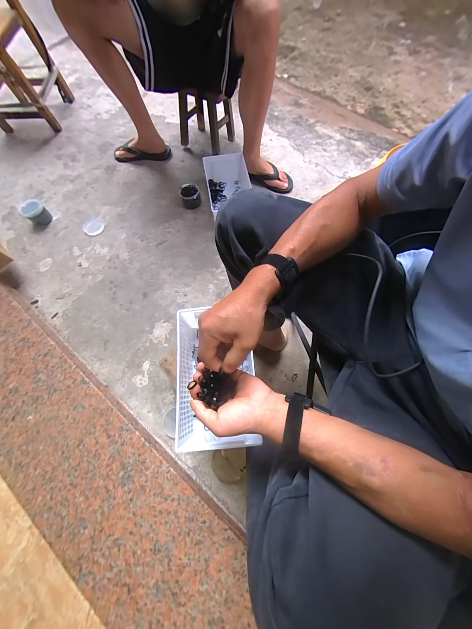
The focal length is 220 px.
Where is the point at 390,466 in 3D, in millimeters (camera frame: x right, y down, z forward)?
(169, 167, 237)

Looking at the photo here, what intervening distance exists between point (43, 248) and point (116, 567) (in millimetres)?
1092

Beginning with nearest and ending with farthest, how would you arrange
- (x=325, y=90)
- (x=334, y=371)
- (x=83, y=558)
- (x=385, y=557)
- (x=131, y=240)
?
(x=385, y=557)
(x=334, y=371)
(x=83, y=558)
(x=131, y=240)
(x=325, y=90)

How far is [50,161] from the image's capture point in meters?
1.066

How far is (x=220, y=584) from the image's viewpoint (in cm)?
48.3

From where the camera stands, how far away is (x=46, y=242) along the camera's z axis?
912 millimetres

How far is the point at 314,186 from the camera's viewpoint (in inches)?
39.63

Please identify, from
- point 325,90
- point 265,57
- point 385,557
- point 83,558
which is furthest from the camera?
point 325,90

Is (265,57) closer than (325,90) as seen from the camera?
Yes

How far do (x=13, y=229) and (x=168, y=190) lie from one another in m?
0.699

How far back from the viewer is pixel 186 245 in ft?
2.869

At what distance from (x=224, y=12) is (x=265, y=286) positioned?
36.90 inches

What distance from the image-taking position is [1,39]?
3.295 ft

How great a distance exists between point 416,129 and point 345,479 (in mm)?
2177

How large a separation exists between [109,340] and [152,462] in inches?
16.41

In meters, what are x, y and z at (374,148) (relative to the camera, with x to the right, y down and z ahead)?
(0.759, -0.909, 1.181)

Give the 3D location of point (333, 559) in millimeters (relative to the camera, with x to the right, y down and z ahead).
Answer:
(95, 240, 211)

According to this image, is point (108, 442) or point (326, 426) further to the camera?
point (108, 442)

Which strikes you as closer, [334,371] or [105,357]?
[334,371]

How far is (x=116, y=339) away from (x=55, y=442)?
32.2 cm

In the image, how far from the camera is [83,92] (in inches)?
48.76

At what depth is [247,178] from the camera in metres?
1.019

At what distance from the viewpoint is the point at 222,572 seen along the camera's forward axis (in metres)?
0.490
